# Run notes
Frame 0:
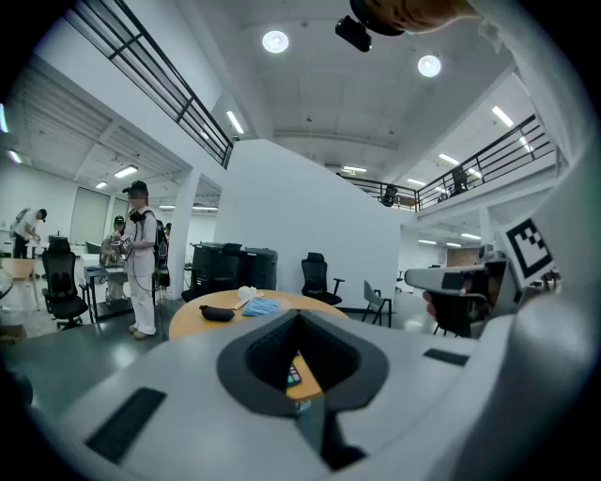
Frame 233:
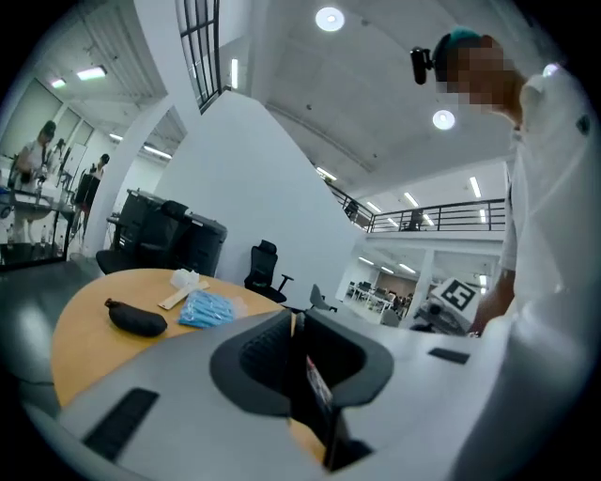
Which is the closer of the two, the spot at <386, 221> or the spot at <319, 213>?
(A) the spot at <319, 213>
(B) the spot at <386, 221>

A

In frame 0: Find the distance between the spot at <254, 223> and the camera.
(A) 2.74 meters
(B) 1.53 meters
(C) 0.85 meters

A

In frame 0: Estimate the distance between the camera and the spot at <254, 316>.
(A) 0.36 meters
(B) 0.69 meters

B

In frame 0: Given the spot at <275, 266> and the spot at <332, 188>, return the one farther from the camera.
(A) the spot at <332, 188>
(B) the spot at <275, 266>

A

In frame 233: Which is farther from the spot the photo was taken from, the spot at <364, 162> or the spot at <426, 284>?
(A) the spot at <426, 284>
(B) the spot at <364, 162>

B

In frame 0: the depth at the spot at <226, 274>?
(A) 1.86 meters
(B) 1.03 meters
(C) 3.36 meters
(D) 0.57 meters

A

